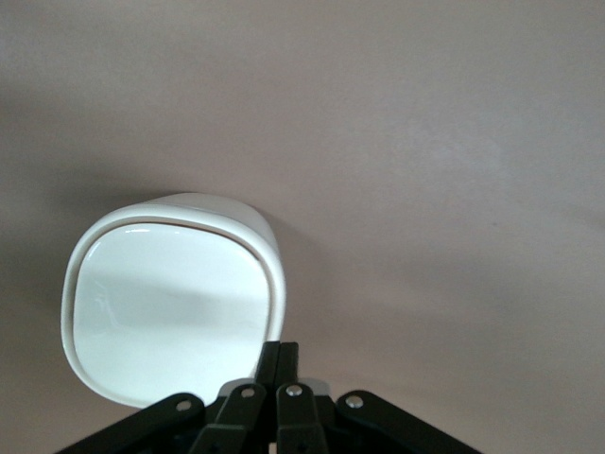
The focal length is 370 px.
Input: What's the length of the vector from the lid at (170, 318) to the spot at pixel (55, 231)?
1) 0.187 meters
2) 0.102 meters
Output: 1)
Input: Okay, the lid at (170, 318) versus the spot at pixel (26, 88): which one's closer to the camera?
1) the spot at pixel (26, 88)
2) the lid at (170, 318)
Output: 2)
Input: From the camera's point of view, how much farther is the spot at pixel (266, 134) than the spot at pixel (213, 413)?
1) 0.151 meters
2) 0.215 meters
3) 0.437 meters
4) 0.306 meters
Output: 2)
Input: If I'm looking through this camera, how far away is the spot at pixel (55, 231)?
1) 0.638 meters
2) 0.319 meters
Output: 2)
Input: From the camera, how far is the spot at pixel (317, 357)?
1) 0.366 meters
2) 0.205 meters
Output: 1)
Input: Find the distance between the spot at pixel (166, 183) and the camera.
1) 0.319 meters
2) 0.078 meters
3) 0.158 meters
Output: 1)
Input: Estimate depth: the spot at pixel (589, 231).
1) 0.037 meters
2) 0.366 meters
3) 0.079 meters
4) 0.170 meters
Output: 2)
